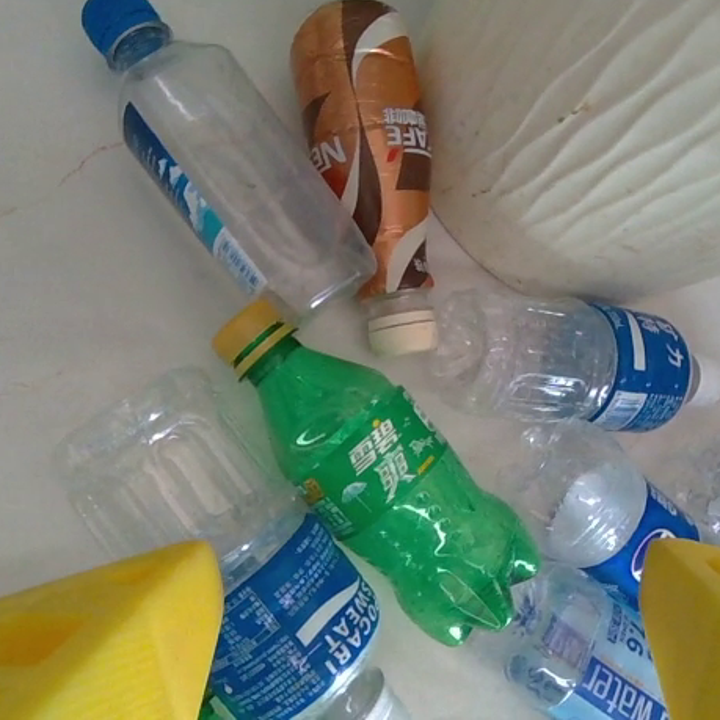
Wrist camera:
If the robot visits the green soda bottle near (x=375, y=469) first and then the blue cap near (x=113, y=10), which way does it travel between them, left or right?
Left.
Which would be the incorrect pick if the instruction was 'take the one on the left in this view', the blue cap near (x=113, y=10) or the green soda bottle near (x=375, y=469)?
The green soda bottle.
